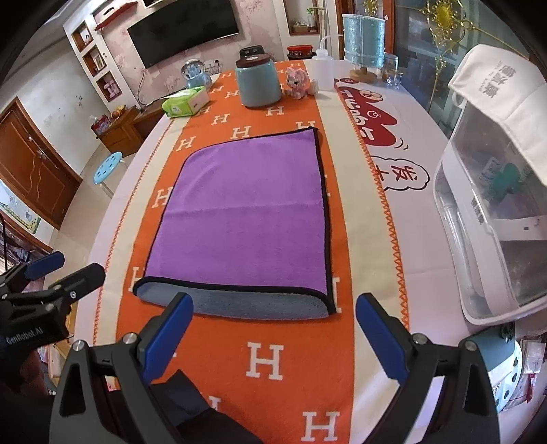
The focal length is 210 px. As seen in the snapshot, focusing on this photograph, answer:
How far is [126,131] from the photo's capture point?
169.6cm

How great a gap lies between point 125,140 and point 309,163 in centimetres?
250.4

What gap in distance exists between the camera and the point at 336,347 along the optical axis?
21.5 cm

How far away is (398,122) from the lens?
1.277 feet

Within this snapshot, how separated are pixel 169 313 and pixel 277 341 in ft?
0.579

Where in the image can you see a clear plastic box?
(492,219)

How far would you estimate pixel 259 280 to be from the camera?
10.53 inches

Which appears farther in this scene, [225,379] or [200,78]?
[200,78]

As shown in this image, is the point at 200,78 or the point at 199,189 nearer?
the point at 199,189

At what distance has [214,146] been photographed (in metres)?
0.421

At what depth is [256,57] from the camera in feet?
1.269

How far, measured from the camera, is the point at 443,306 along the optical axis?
205mm

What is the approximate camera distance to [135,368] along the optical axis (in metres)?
0.051

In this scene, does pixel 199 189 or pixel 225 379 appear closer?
pixel 225 379

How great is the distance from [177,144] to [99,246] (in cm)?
32.8

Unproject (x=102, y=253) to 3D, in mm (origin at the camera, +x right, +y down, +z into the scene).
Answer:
(-387, 41, 349)

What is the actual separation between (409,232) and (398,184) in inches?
3.72

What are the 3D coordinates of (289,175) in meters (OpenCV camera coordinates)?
(0.025, -0.101, 0.342)

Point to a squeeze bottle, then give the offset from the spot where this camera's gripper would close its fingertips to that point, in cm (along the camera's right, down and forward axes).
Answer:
(323, 68), offset (13.4, -49.6, 30.3)
